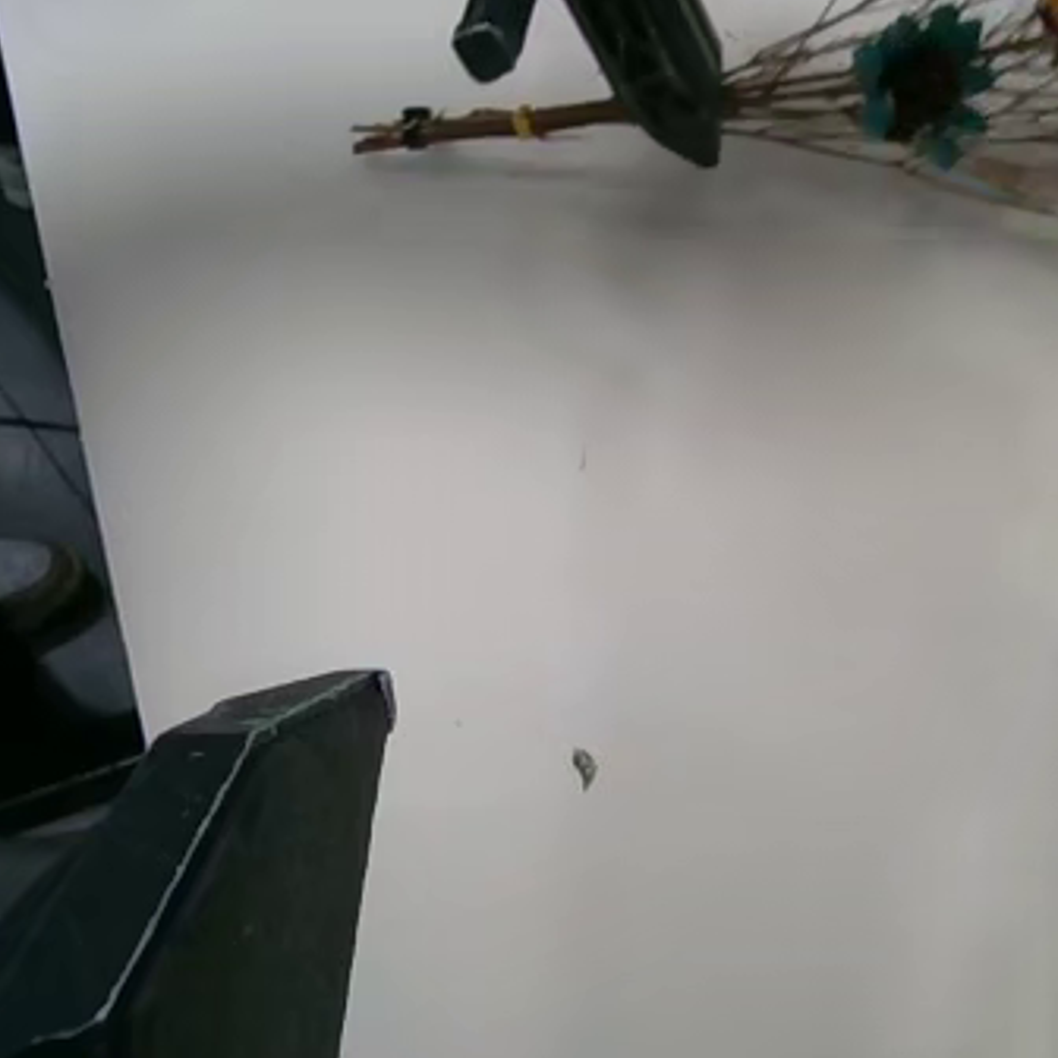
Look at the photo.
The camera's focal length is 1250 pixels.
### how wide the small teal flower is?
3.6 centimeters.

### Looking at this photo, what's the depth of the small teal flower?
32.8 centimeters.

